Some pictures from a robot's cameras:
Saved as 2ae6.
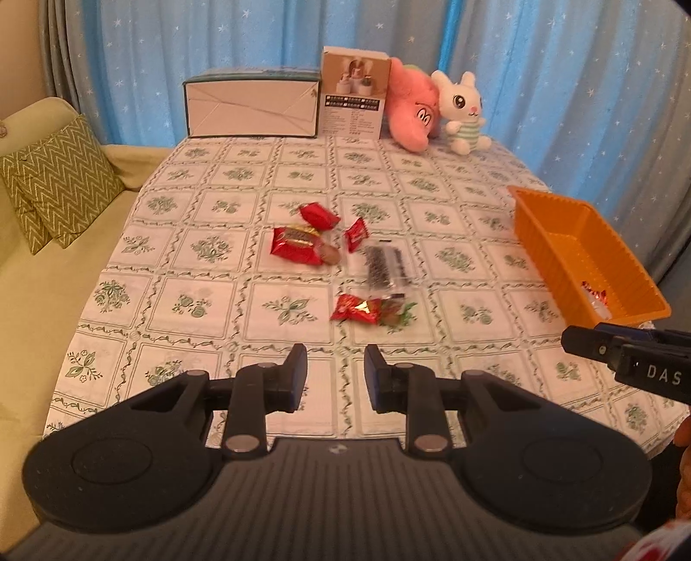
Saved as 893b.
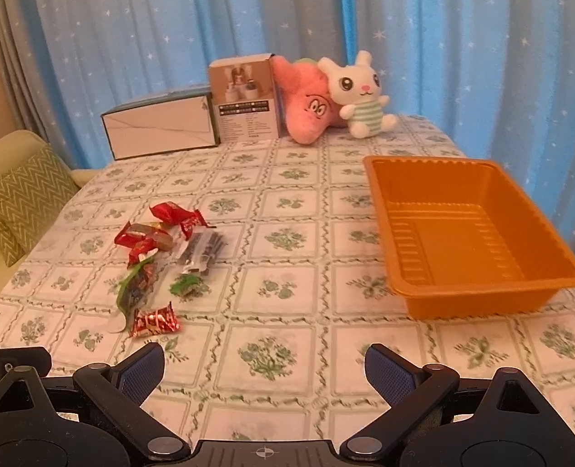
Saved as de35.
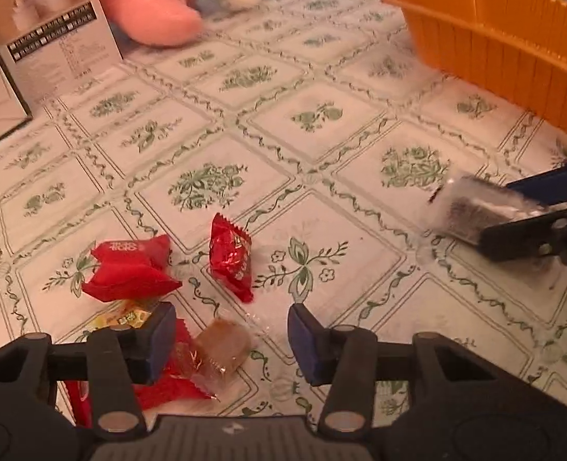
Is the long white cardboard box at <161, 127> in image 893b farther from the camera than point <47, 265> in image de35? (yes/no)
Yes.
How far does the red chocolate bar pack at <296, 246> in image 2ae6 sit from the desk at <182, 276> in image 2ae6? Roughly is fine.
135 mm.
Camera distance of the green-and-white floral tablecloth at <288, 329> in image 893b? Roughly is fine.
320 mm.
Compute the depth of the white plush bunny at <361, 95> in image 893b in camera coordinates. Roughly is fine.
651 mm.
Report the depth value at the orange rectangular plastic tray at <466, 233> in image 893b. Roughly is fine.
415 mm.
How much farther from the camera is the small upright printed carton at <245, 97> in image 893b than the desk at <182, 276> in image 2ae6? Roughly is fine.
360 mm.
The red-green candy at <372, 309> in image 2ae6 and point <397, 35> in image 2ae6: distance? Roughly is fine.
760 mm.
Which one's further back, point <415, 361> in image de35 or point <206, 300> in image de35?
Point <206, 300> in image de35.
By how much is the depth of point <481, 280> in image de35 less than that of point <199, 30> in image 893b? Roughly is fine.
740 mm.
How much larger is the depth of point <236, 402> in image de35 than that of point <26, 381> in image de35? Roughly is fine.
99 mm.
